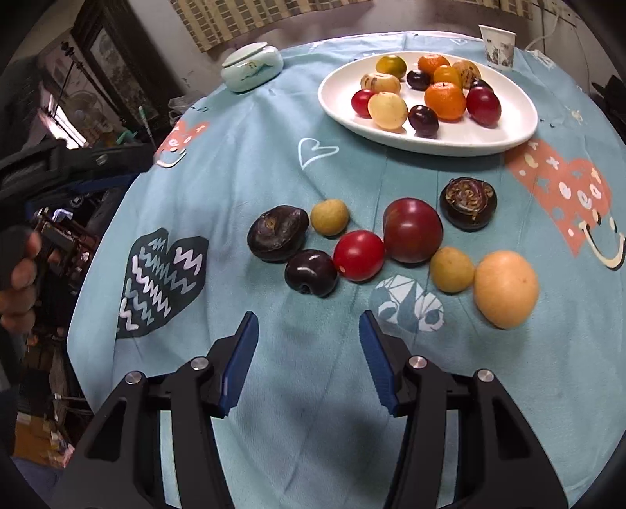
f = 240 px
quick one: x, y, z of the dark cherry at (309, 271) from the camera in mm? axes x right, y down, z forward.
(0, 9, 144)
